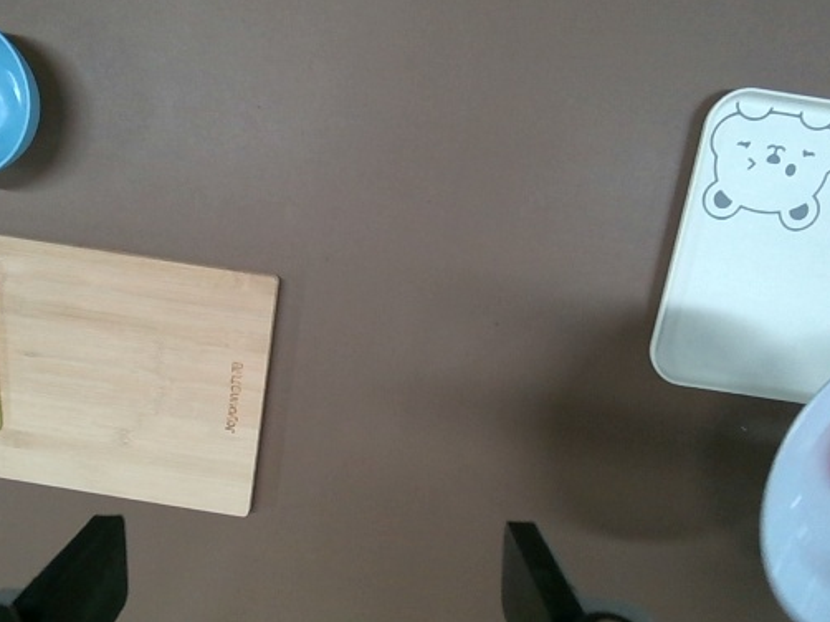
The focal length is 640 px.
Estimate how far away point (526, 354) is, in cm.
60.1
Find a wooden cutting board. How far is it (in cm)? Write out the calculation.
Position in the image: (131, 358)
Edges: (69, 487), (103, 251)
Size in pixels = sqrt((103 - 69)^2 + (487 - 251)^2) = 238 px
True size ≈ 23.6 cm
Distance from the camera = focal length * true size / size in pixels = 640 * 23.6 / 238 = 63.5 cm
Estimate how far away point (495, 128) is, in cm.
56.5
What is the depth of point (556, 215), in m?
0.578
